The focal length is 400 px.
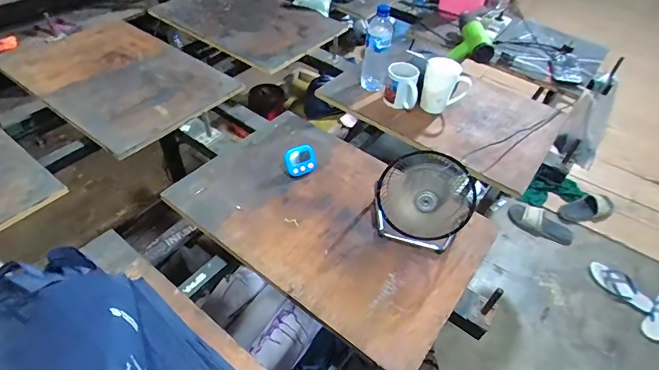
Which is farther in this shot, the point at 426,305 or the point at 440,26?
the point at 440,26

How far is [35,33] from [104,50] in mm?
1290

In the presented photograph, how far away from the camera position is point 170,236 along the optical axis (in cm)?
165.4

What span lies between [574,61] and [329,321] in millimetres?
1323

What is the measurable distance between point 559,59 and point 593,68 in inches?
6.02

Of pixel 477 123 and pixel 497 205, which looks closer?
pixel 477 123

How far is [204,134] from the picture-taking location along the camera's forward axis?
997mm

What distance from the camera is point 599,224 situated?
2165 millimetres

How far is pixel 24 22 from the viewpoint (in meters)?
2.08

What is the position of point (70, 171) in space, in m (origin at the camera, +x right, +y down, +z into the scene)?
(-1.363, -0.069, 2.107)

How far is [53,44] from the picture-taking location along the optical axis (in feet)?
4.13

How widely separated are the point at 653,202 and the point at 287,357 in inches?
88.76

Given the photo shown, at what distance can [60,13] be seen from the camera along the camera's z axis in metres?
2.21

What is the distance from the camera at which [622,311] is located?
5.905ft

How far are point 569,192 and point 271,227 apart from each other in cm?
204.4

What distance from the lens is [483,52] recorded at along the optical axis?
1.39 m

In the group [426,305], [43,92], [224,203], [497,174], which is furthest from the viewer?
[43,92]

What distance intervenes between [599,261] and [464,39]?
4.476ft

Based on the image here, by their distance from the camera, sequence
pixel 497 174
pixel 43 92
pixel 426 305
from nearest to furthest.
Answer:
pixel 426 305 → pixel 497 174 → pixel 43 92

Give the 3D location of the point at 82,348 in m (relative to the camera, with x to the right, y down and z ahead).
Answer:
(-0.354, 0.235, 0.573)

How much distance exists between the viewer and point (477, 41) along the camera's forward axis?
1.33 metres

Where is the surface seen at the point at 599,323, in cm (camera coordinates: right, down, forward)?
(118.7, 61.0, 175.6)

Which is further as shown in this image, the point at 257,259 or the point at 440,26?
the point at 440,26
